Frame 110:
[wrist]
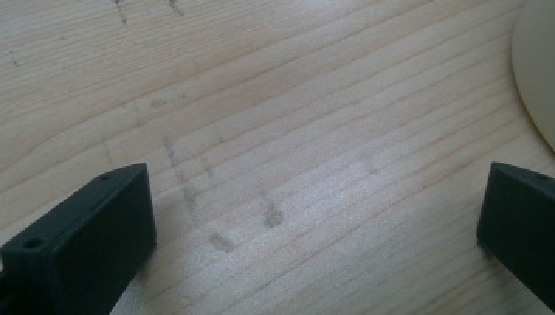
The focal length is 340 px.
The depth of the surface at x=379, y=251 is 0.10 m.
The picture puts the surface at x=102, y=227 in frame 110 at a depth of 0.07 m.
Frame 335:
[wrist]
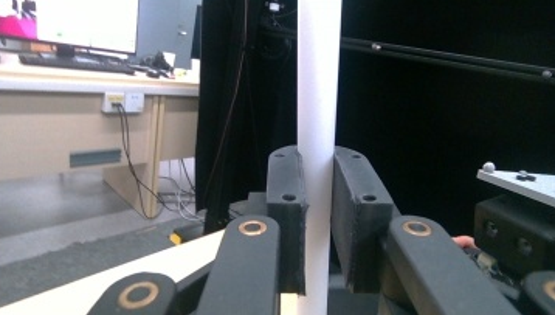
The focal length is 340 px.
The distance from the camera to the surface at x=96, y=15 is 1.62 m.
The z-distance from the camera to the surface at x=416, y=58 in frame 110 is 0.13 m.
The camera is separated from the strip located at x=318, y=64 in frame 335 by 0.10 m.
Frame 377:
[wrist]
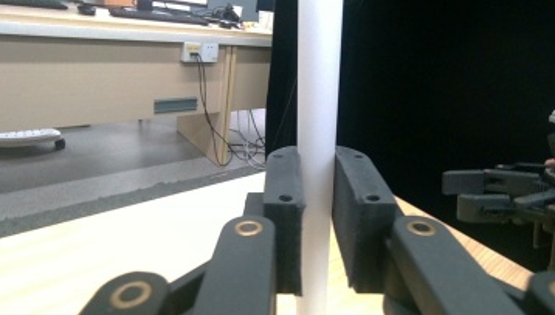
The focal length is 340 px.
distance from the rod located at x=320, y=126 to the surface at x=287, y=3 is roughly 1.47 m
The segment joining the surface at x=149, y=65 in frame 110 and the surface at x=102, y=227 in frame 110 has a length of 0.08 m.
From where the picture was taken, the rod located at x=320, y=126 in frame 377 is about 0.11 m away.
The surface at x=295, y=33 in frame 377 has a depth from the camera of 1.49 m.
